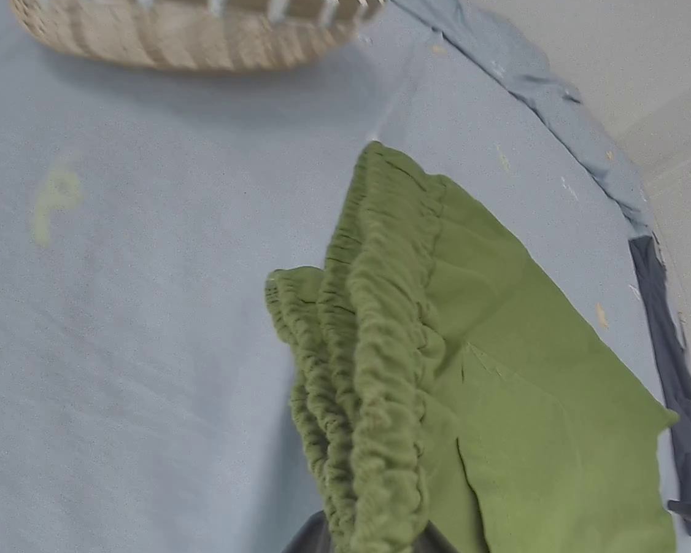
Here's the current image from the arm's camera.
Of the spot at pixel x=195, y=167 and the spot at pixel x=188, y=372, which one is farther from the camera?
Answer: spot at pixel x=195, y=167
Of the spot at pixel x=271, y=526 and the spot at pixel x=210, y=75, which one is farther from the camera?
Answer: spot at pixel x=210, y=75
Of the spot at pixel x=86, y=283 and the spot at pixel x=603, y=320, which one is farther from the camera?
Answer: spot at pixel x=603, y=320
What's the depth to the spot at pixel x=588, y=297? Report lengths in millimetres.
Answer: 325
